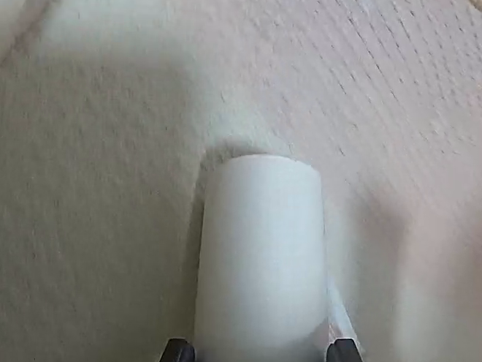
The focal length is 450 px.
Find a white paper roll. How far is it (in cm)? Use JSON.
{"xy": [261, 296], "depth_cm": 12.3}
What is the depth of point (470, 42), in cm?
21.3
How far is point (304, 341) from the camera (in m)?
0.122
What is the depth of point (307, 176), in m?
0.143
